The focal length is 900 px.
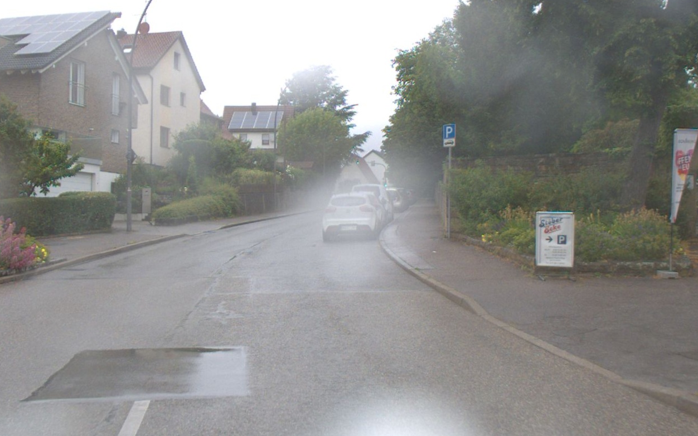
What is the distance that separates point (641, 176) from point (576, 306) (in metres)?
11.0

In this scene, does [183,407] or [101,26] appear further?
[101,26]

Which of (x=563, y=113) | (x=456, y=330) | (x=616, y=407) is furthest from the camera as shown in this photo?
(x=563, y=113)

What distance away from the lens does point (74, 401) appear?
6.91 meters

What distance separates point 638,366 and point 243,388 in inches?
135

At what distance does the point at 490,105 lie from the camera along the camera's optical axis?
28300 millimetres

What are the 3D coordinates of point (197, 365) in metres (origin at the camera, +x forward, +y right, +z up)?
(8.39, -1.41, -1.31)

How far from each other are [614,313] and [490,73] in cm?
1767

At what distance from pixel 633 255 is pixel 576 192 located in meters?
6.53

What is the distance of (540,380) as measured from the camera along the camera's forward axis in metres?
7.54

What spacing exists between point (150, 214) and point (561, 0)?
100 ft

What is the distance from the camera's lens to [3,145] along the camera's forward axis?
88.5 feet

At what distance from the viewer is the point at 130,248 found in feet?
84.6

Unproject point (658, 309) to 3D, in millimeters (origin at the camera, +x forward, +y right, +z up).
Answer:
(11084, 3778, -1059)

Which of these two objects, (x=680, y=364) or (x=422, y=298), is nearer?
(x=680, y=364)

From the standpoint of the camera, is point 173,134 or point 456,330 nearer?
point 456,330

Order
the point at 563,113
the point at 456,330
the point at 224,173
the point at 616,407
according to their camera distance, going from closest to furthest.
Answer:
1. the point at 616,407
2. the point at 456,330
3. the point at 563,113
4. the point at 224,173

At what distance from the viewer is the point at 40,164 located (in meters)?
31.4

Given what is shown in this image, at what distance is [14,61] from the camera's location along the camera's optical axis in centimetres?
4300

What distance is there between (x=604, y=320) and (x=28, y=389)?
6.27 m

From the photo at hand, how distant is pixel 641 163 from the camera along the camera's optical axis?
21552 millimetres

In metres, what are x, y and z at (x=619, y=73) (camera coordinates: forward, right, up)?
(20.35, 6.09, 3.11)

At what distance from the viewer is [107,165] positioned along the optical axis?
48.9 m
